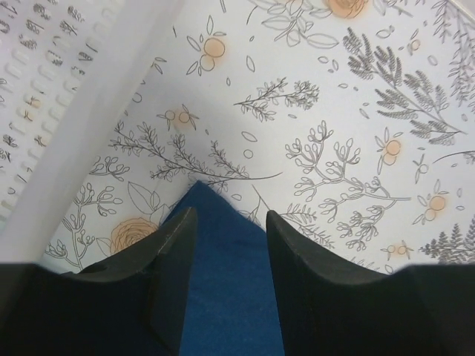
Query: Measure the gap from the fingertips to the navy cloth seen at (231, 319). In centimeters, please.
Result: About 11.3 cm from the navy cloth seen at (231, 319).
